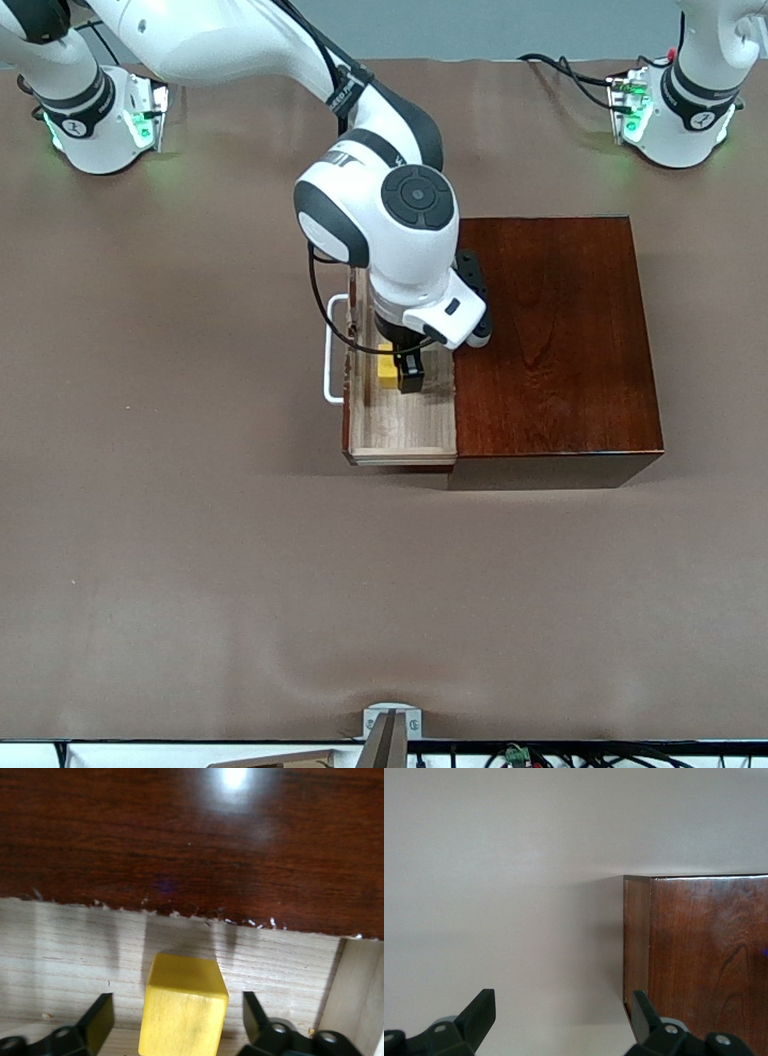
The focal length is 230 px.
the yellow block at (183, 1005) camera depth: 12.9 centimetres.
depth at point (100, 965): 17.8 centimetres.
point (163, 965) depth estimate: 15.6 centimetres.
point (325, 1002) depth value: 19.2 centimetres.
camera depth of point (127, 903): 8.1 centimetres.
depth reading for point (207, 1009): 13.0 centimetres.
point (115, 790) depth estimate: 7.4 centimetres.
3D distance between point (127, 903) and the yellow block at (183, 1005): 7.5 centimetres.
